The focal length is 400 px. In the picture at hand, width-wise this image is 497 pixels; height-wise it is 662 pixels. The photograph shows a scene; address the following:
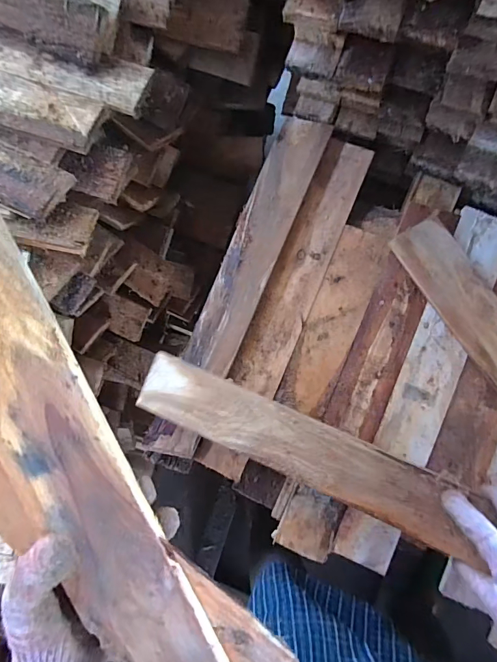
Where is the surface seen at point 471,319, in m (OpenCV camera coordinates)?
(0.286, -0.015, 0.511)

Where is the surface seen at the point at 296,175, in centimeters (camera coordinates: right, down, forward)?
(6.7, -21.7, 55.7)

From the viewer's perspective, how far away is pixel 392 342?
1.764ft

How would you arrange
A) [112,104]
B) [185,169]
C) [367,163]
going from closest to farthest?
1. [112,104]
2. [367,163]
3. [185,169]

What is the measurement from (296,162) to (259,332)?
24.4 cm

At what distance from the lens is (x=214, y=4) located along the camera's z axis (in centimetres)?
57.8

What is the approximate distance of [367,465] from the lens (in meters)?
0.450

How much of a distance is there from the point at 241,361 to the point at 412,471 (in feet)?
0.819

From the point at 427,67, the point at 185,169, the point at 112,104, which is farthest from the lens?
the point at 185,169

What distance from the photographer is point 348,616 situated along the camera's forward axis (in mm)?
645

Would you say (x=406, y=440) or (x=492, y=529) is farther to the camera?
(x=406, y=440)

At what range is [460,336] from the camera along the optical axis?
515mm

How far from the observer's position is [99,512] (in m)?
0.268

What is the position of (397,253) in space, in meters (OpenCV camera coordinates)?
(0.202, -0.105, 0.540)

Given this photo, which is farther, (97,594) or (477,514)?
(477,514)

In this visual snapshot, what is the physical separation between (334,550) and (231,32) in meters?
0.733

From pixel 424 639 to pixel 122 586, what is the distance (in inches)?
41.44

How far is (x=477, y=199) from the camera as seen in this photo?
604mm

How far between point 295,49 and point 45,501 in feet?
1.782

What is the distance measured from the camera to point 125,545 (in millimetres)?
268

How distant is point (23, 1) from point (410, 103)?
506mm

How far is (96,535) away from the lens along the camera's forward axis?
268mm

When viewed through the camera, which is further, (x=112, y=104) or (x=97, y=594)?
(x=112, y=104)
